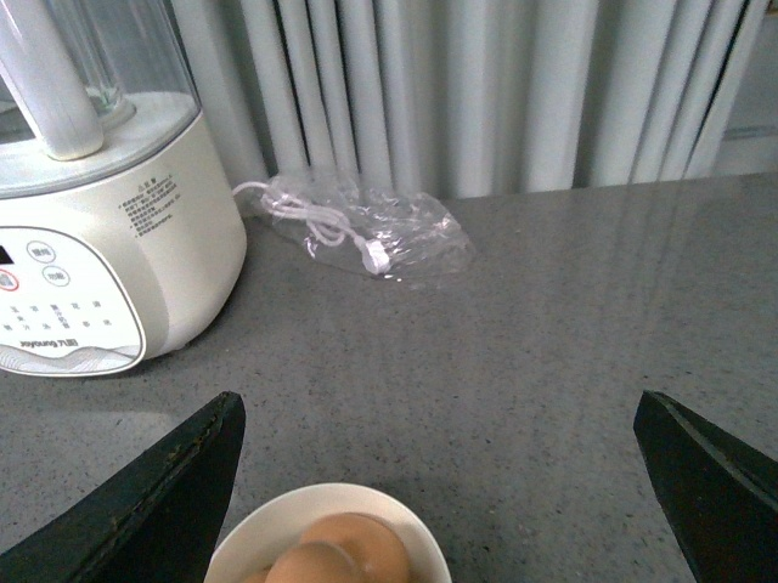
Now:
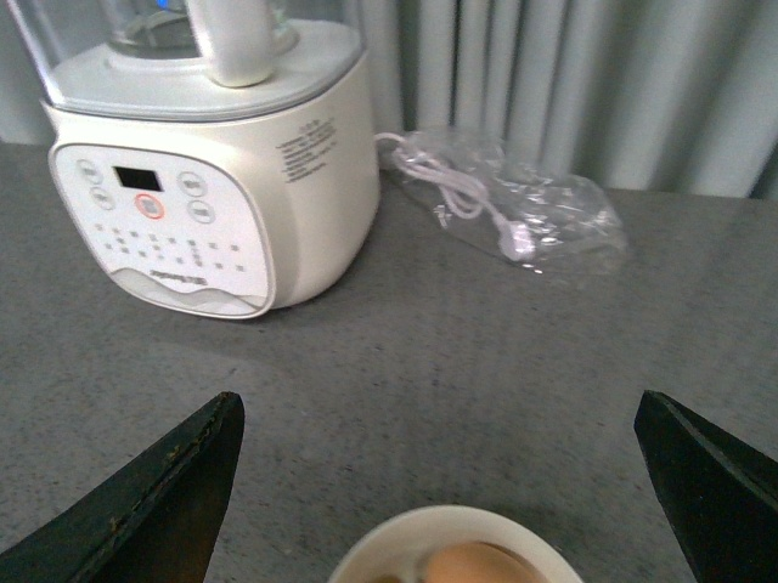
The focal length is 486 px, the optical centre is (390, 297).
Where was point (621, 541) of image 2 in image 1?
[475, 487]
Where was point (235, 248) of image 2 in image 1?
[97, 304]
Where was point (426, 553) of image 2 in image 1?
[295, 532]
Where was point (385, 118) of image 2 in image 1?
[247, 169]
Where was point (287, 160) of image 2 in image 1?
[131, 217]
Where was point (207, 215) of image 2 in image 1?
[62, 278]
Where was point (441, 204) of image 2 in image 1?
[307, 237]
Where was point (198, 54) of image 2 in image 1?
[33, 136]
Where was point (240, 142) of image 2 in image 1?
[80, 207]
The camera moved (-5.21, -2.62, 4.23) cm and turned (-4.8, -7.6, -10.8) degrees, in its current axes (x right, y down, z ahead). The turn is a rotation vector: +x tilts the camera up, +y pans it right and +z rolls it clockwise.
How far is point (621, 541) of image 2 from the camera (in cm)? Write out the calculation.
Same point in image 1: (475, 487)
Lens distortion: small
Corrected for the turn = (475, 487) rotated by (4.8, 7.6, 10.8) degrees = (506, 464)
Shift in x = 506 - 621 = -115 px
Pixels from centre = 506 - 390 = 116 px
Depth = (focal length * move right - pixels from centre * move ahead) / shift = (486 * (-5.21) - 116 * 4.23) / (-115) = (-2532.06 - 490.68) / (-115) = -3022.74 / (-115) = 26.3 cm
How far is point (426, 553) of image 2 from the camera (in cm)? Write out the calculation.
Same point in image 1: (295, 532)
Lens distortion: small
Corrected for the turn = (295, 532) rotated by (4.8, 7.6, 10.8) degrees = (326, 465)
Shift in x = 326 - 426 = -100 px
Pixels from centre = 326 - 390 = -64 px
Depth = (focal length * move right - pixels from centre * move ahead) / shift = (486 * (-5.21) - (-64) * 4.23) / (-100) = (-2532.06 - (-270.72)) / (-100) = -2261.34 / (-100) = 22.6 cm
